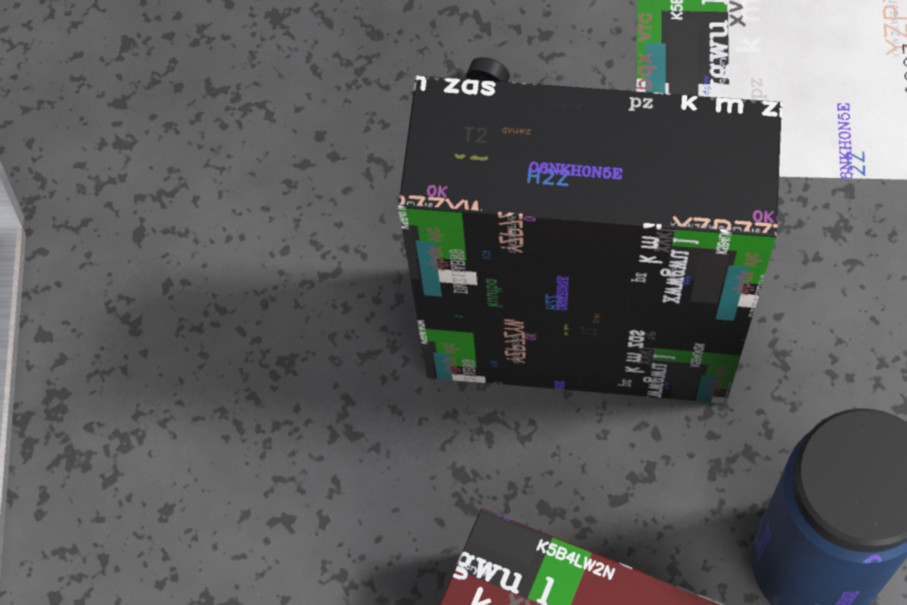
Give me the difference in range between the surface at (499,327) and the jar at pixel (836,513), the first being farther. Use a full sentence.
Relative to the jar at pixel (836,513), the surface at (499,327) is further back by 11.2 centimetres.
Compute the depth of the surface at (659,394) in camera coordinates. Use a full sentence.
Measured from the camera, the surface at (659,394) is 88.1 centimetres away.
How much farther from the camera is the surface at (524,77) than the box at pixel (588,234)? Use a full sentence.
With the box at pixel (588,234) set to zero depth, the surface at (524,77) sits at 24.8 centimetres.
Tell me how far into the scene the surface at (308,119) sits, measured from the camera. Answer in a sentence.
The camera's distance to the surface at (308,119) comes out to 95.8 centimetres.
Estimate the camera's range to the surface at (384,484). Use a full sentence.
The distance between the lens and the surface at (384,484) is 87.5 centimetres.
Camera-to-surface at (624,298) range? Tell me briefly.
The surface at (624,298) is at a depth of 77.1 centimetres.
